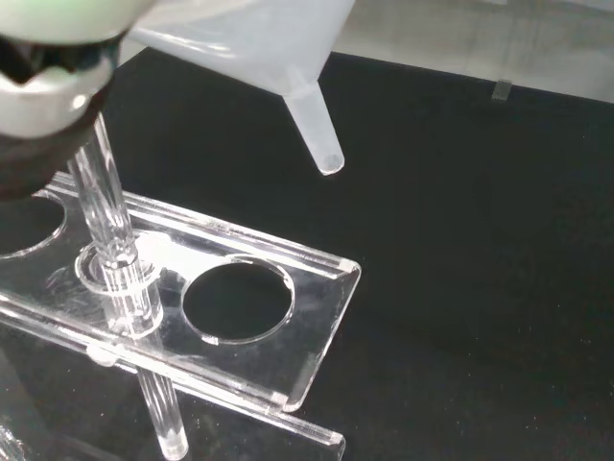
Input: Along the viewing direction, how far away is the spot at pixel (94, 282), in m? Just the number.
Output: 0.244
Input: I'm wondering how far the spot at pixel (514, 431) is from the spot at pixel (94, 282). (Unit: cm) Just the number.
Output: 29.0
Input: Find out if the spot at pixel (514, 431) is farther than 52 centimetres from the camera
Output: no
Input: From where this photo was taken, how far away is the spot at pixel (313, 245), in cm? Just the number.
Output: 51.7
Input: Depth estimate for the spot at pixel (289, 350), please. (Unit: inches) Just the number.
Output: 8.8
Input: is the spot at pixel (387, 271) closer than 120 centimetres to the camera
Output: yes
